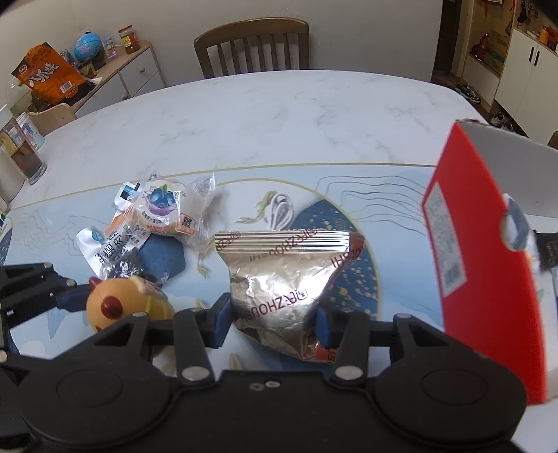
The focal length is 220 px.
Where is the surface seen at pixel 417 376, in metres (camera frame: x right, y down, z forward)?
(0.044, 0.044, 0.044)

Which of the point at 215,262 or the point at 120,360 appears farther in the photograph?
the point at 215,262

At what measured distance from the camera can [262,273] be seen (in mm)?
120

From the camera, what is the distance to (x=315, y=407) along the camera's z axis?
0.138 feet

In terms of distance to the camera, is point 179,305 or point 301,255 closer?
point 301,255

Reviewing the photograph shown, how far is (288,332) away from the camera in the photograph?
4.35 inches

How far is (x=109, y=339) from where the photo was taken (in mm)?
64

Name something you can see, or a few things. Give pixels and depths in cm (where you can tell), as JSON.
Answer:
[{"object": "marble table", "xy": [279, 122]}, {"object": "red box", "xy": [481, 279]}, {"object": "toy pig", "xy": [119, 303]}, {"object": "crinkled silver foil snack bag", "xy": [279, 275], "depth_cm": 11.7}, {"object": "wooden chair", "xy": [251, 45]}, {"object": "glass jar", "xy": [21, 157]}]

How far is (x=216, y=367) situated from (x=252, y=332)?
0.061 metres

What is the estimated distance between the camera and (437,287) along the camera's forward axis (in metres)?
0.155

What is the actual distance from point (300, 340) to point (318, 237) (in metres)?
0.059

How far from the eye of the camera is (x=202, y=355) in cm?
6.3

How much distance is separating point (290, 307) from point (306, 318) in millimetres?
10

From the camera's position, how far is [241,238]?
12.9 cm

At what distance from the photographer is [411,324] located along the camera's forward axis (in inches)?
3.02

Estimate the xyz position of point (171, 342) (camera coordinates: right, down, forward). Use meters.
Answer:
(-0.047, 0.051, 0.083)

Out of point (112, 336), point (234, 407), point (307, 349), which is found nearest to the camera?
point (234, 407)
